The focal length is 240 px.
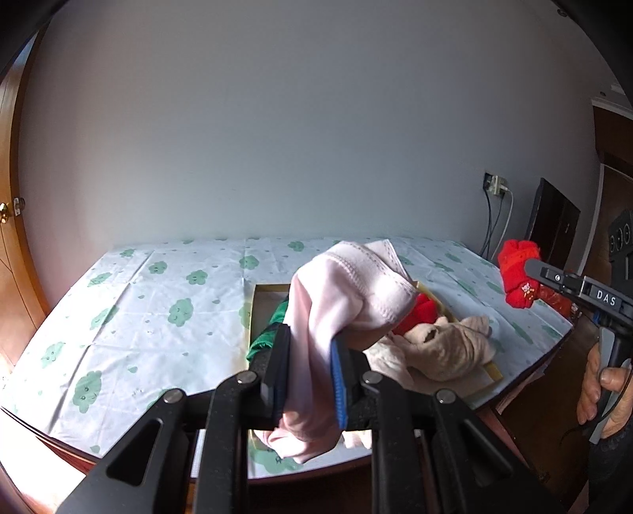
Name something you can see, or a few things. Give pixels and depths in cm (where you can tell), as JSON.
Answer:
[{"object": "dark screen", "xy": [554, 225]}, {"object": "shallow drawer tray", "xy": [259, 293], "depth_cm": 39.8}, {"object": "red underwear", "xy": [518, 277]}]

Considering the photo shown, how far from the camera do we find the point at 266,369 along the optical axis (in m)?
0.09

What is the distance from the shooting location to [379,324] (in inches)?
4.98

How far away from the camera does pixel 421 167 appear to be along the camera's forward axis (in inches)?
26.83

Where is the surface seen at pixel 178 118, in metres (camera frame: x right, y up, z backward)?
(-0.337, 0.395, -0.470)

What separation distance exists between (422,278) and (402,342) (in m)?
0.32

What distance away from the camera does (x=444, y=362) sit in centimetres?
23.6

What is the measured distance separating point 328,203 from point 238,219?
25.9 cm

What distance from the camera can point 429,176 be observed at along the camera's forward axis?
2.303 ft

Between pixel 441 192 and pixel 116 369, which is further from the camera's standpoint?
pixel 441 192

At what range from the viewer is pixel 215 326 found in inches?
12.75

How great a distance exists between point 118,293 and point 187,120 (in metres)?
0.45

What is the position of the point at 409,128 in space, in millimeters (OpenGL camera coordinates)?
(320, 448, -618)

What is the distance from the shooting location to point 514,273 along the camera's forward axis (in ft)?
0.60

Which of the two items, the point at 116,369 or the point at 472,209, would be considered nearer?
the point at 116,369

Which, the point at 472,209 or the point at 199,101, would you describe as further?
the point at 472,209

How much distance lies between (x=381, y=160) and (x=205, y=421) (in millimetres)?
742

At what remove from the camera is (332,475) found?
161 millimetres
